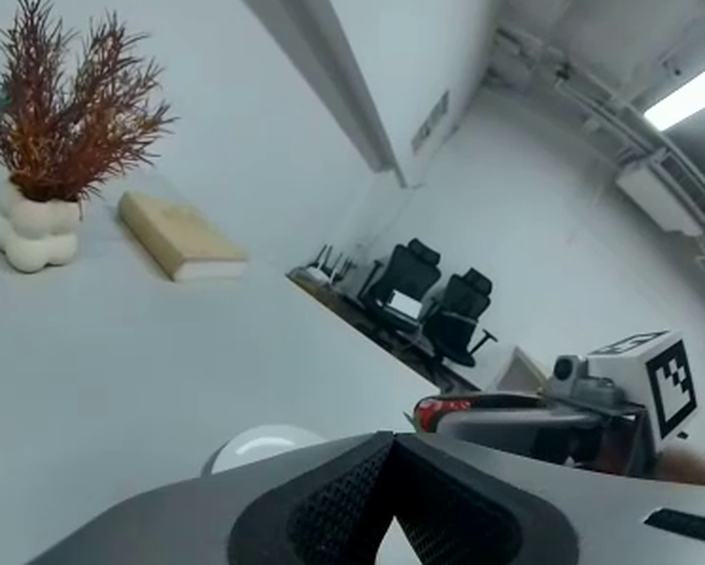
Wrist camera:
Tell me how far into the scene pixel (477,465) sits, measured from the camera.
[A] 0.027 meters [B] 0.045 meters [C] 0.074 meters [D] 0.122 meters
[C] 0.074 meters
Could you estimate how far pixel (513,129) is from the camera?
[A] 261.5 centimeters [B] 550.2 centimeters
[A] 261.5 centimeters
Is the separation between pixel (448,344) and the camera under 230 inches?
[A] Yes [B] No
[A] Yes
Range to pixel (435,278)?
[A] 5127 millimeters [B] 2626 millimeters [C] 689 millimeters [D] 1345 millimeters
[B] 2626 millimeters
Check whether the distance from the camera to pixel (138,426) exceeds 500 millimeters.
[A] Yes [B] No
[B] No
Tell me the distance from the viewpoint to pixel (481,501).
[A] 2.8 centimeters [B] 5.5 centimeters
[B] 5.5 centimeters
